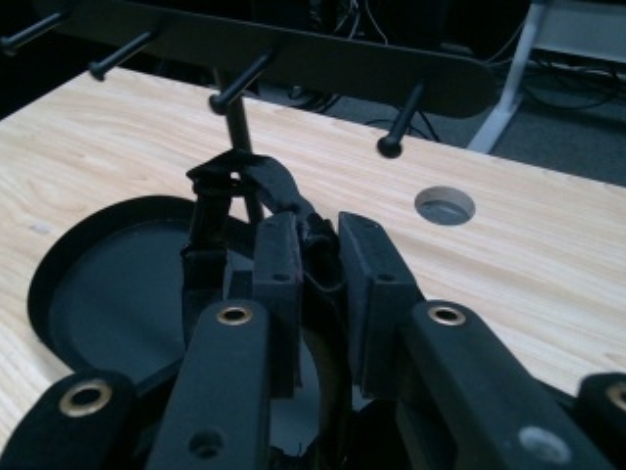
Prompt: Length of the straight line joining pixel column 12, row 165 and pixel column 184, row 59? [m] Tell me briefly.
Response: They're about 0.37 meters apart.

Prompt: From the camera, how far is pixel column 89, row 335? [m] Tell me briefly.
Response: 0.30 meters.

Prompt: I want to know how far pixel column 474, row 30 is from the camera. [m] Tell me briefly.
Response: Approximately 1.74 meters.

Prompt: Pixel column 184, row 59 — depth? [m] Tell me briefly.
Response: The camera is 0.20 meters from pixel column 184, row 59.

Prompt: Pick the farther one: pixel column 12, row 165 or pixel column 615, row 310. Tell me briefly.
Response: It's pixel column 12, row 165.

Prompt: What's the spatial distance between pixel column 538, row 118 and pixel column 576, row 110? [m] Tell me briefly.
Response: My estimate is 0.14 meters.

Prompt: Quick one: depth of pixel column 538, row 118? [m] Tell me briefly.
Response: Roughly 1.54 meters.

